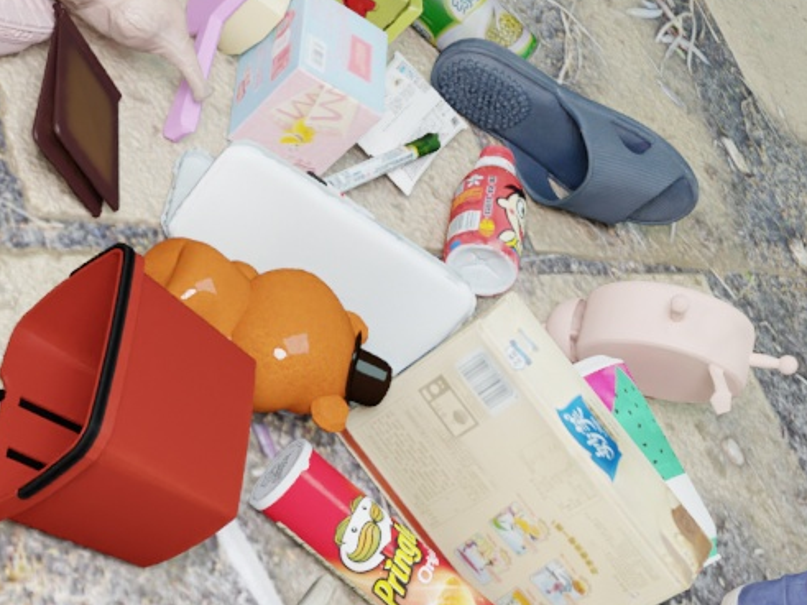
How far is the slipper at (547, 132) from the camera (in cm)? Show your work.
Opposite edges: (430, 74), (688, 215)
Actual size across the view ~ 25.0 cm
Size in pixels = sqrt((688 - 430)**2 + (215 - 74)**2) = 294 px
Focal length ~ 1510 px
Distance = focal length * actual size / size in pixels = 1510 * 25.0 / 294 = 128.4 cm
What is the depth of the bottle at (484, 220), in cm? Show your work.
Opposite edges: (501, 144), (479, 296)
Actual size across the view ~ 12.2 cm
Size in pixels = sqrt((501 - 479)**2 + (296 - 144)**2) = 154 px
Distance = focal length * actual size / size in pixels = 1510 * 12.2 / 154 = 119.6 cm
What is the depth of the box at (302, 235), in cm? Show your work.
Opposite edges: (178, 165), (454, 332)
Actual size across the view ~ 21.9 cm
Size in pixels = sqrt((454 - 178)**2 + (332 - 165)**2) = 323 px
Distance = focal length * actual size / size in pixels = 1510 * 21.9 / 323 = 102.4 cm
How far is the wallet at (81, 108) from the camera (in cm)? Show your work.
Opposite edges: (57, 3), (100, 214)
Actual size across the view ~ 14.0 cm
Size in pixels = sqrt((100 - 57)**2 + (214 - 3)**2) = 215 px
Distance = focal length * actual size / size in pixels = 1510 * 14.0 / 215 = 98.3 cm
